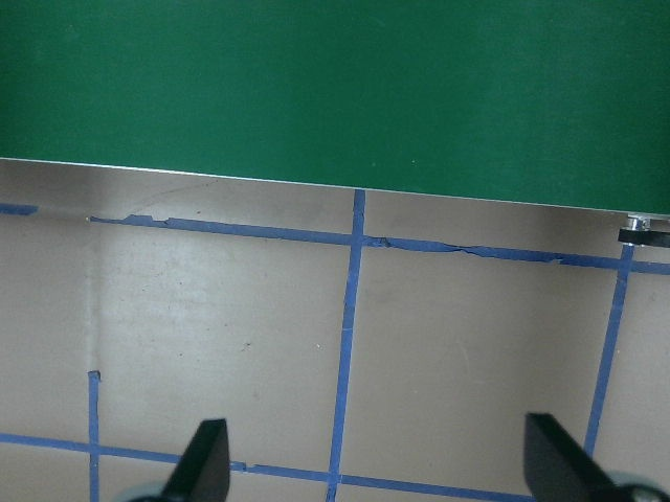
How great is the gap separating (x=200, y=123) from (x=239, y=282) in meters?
0.157

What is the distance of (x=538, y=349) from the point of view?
17.61 inches

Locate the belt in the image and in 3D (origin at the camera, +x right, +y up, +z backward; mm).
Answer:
(335,84), at (-3, 121, -352)

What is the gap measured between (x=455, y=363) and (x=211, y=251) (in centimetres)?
25.1

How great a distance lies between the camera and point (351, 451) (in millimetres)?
477

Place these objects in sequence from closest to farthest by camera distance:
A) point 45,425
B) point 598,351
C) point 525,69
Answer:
point 525,69 → point 598,351 → point 45,425

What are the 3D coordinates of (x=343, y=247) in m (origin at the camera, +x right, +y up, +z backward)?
(0.004, 0.003, -0.444)

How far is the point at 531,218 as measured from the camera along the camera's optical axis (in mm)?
428

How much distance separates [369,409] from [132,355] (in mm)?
237

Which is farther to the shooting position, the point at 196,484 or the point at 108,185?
the point at 108,185

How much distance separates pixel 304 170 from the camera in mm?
361

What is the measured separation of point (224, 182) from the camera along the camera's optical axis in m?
0.441

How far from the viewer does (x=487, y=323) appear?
0.446m

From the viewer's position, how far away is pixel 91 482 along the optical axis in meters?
0.502

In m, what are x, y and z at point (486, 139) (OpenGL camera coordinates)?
(0.107, 0.080, -0.351)

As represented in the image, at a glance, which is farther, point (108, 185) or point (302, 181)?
point (108, 185)

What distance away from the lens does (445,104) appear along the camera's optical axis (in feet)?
1.146

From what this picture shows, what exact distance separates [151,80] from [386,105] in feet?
0.577
